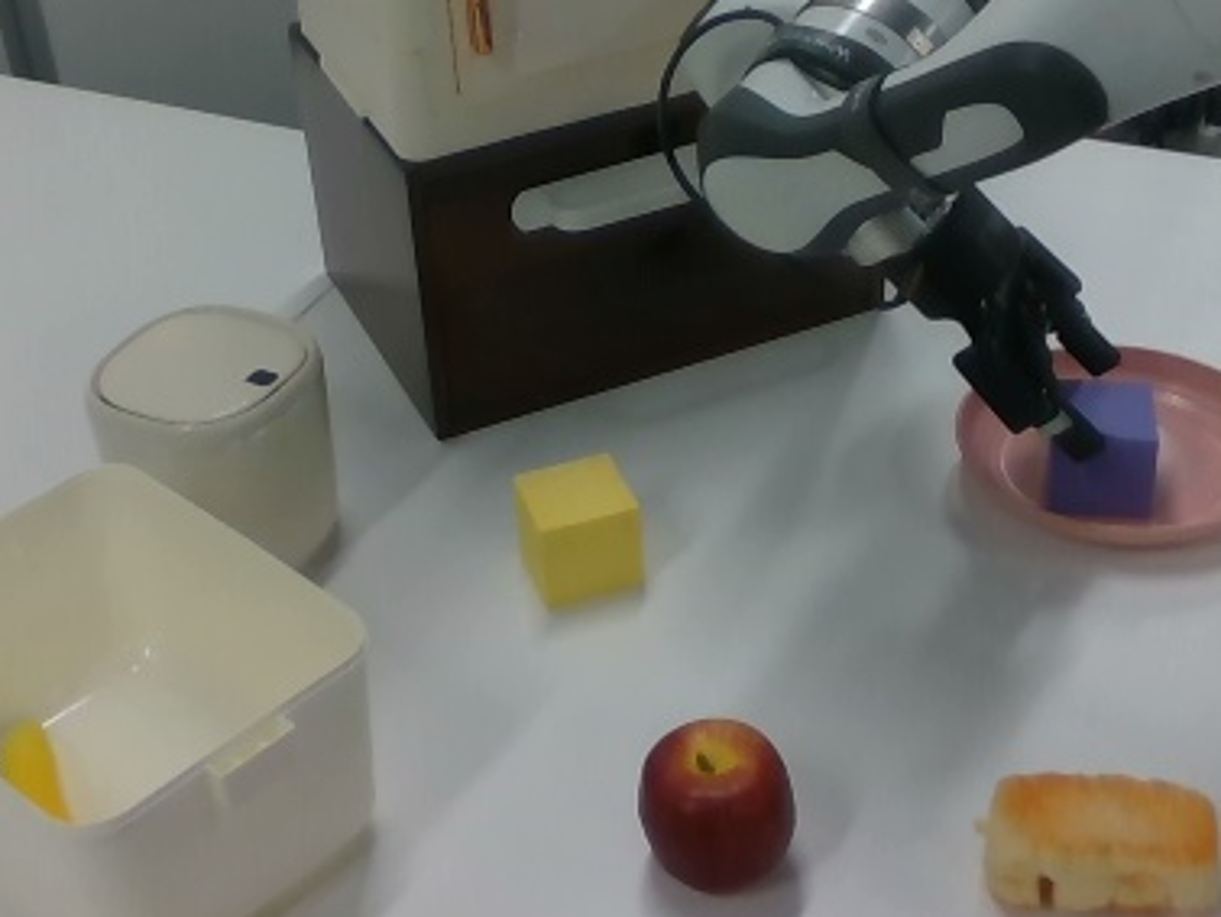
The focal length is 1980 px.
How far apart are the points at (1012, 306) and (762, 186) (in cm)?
24.3
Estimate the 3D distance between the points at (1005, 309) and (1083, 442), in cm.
8.9
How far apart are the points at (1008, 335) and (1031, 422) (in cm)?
5.3
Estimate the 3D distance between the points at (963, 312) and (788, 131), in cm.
23.1
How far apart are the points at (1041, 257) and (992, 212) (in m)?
0.085
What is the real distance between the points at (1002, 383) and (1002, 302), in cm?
5.8
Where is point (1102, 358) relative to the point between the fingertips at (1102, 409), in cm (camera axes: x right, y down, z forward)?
0.9, -3.1, 3.0
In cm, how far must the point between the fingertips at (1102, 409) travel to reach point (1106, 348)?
4.6
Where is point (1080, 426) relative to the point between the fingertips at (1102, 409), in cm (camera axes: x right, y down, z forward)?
-2.7, 0.7, -4.7
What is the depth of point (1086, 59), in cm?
85.3
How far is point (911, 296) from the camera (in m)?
1.163
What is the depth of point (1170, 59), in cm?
83.8
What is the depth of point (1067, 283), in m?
1.228
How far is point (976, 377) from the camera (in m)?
1.132
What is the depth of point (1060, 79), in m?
0.857
